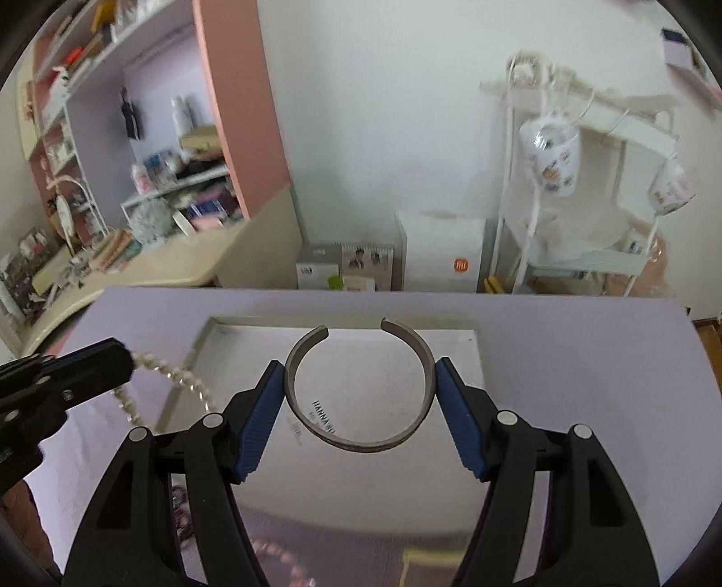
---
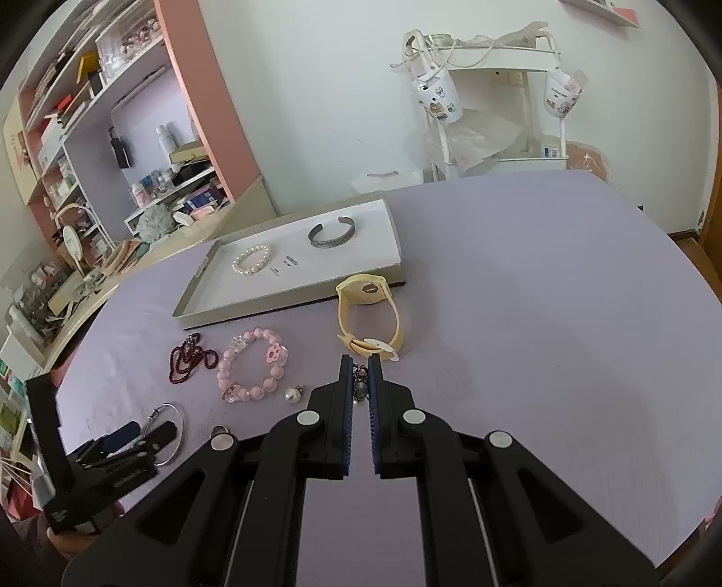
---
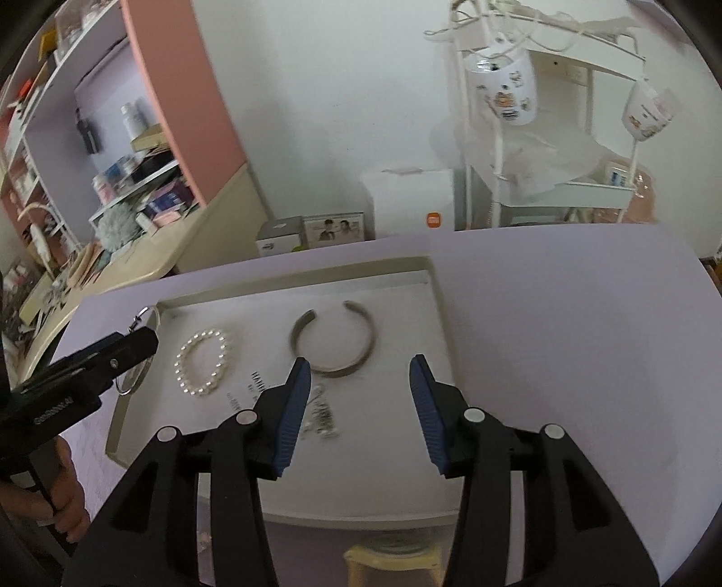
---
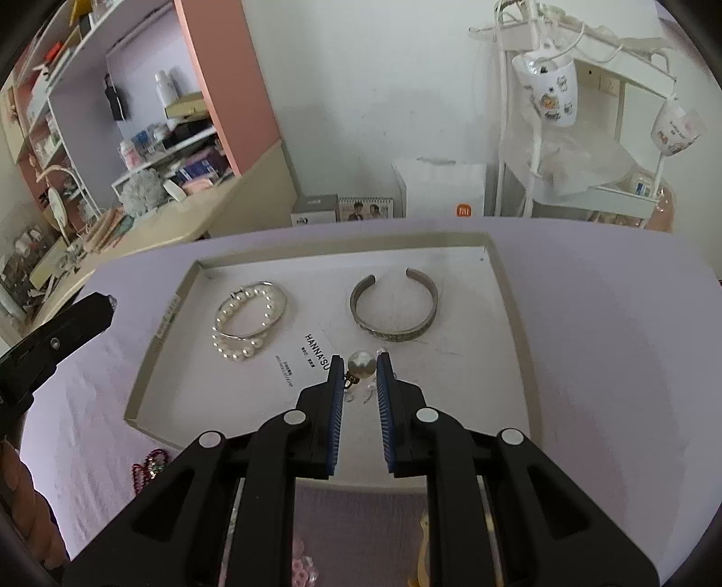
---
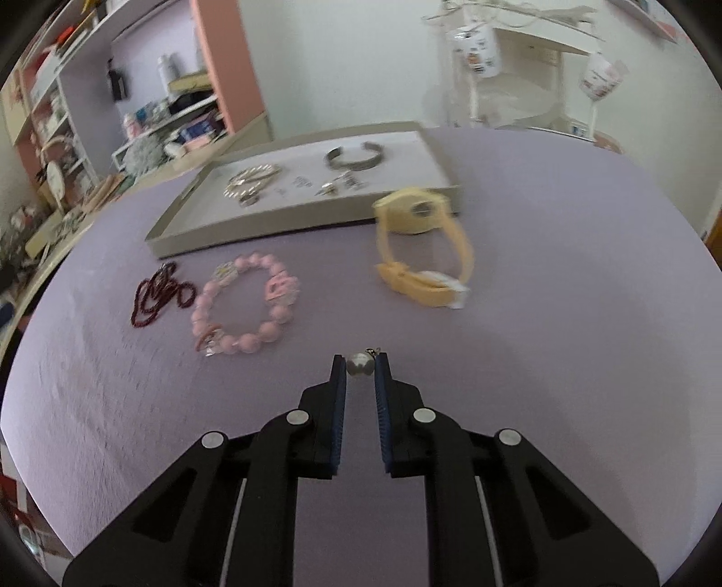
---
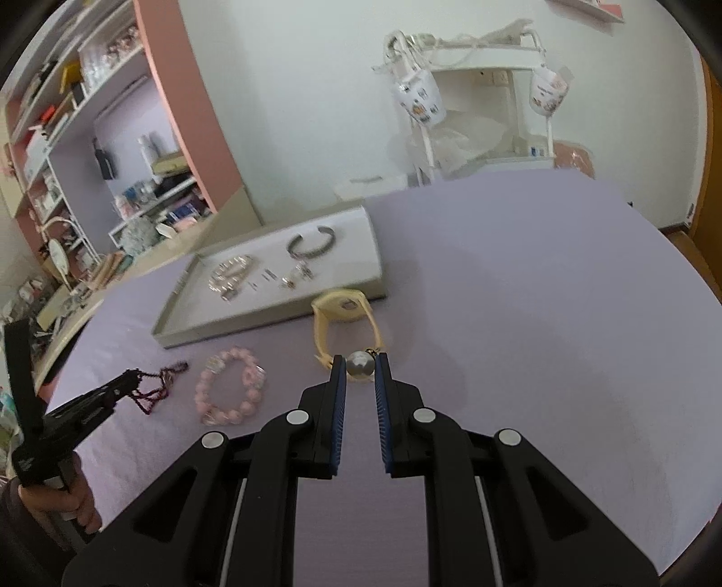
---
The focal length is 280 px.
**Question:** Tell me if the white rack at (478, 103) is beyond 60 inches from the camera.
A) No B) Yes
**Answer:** A) No

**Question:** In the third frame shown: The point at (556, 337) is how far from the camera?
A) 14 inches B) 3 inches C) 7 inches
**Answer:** C) 7 inches

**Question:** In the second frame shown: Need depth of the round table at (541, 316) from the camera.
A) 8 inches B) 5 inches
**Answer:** A) 8 inches

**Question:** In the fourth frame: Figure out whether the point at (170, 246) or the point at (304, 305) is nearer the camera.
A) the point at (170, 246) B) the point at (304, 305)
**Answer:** B) the point at (304, 305)

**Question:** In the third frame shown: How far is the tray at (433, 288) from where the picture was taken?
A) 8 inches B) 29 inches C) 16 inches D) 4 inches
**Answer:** A) 8 inches

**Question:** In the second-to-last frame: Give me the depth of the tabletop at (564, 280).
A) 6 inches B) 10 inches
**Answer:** A) 6 inches

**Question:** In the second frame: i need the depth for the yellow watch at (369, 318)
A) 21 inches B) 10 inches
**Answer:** B) 10 inches

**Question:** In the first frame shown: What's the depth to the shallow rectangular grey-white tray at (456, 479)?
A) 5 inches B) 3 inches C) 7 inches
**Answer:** C) 7 inches

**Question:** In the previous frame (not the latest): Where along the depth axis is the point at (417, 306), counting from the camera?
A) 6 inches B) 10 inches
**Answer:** A) 6 inches

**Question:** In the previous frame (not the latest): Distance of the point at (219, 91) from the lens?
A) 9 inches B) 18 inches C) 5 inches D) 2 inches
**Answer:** B) 18 inches

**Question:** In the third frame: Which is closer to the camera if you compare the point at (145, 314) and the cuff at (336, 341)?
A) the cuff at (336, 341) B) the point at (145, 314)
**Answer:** A) the cuff at (336, 341)

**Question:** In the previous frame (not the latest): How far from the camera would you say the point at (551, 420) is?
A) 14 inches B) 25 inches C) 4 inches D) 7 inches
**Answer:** C) 4 inches

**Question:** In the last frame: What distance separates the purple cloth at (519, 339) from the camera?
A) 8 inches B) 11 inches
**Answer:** A) 8 inches

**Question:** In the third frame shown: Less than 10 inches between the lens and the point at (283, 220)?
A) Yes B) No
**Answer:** B) No

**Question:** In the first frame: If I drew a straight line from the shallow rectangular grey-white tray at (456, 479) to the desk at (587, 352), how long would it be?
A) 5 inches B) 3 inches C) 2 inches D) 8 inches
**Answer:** D) 8 inches

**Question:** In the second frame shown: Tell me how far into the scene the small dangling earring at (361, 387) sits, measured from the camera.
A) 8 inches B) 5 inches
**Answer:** B) 5 inches

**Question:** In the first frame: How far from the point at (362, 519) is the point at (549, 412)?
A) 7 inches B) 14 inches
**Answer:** A) 7 inches

